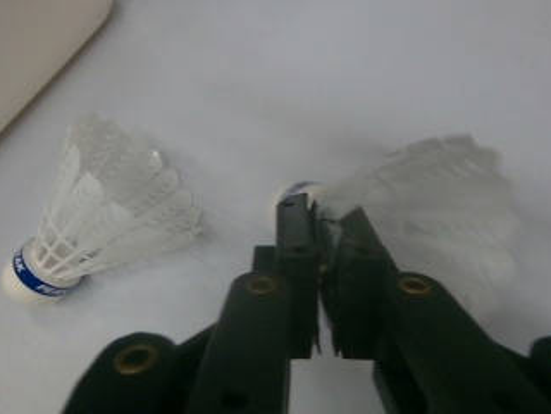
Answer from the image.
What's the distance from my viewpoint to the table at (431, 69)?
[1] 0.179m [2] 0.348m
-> [1]
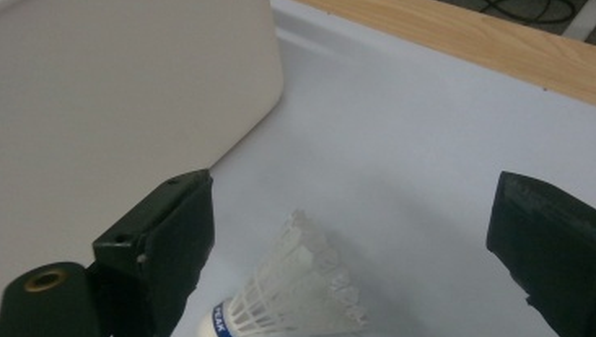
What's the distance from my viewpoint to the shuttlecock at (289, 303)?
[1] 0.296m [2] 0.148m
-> [2]
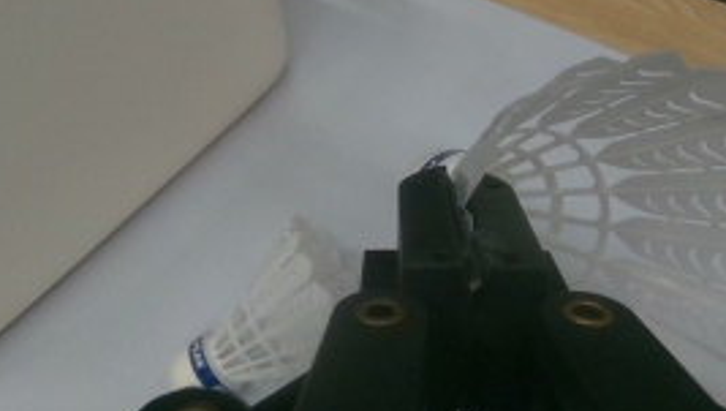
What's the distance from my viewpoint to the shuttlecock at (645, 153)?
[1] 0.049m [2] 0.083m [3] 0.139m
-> [3]
